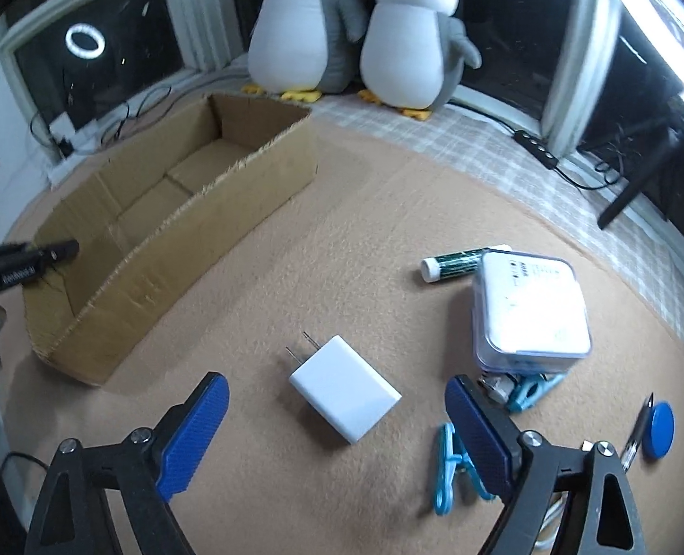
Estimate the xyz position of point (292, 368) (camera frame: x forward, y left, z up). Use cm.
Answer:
(16.3, 2.9, -5.3)

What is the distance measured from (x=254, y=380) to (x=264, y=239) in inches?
4.18

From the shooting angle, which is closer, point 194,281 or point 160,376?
point 160,376

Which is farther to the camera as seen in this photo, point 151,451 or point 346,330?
point 346,330

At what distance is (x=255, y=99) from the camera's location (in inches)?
9.04

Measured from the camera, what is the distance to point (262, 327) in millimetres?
177

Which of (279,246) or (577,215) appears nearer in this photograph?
(279,246)

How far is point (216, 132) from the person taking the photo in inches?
11.55

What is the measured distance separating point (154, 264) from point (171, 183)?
16.4cm

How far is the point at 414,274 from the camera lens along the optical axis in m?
0.194

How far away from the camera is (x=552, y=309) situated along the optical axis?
0.132 m

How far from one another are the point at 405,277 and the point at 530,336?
3.62 inches

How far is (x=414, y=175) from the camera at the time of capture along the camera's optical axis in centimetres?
25.2

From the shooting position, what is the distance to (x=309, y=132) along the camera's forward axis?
0.200 metres

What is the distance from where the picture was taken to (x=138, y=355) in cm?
16.6

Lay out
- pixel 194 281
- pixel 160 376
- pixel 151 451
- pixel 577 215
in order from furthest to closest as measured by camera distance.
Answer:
1. pixel 577 215
2. pixel 194 281
3. pixel 160 376
4. pixel 151 451

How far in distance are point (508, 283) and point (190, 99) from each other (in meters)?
0.580

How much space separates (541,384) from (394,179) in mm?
202

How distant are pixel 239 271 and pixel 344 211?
0.308 feet

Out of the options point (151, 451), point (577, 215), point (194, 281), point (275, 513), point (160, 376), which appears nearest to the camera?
point (151, 451)

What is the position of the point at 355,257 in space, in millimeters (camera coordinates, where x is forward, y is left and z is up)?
(203, -10, 14)

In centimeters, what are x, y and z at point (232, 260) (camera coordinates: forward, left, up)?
(20.6, 8.1, 1.3)

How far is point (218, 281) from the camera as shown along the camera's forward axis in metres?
0.196
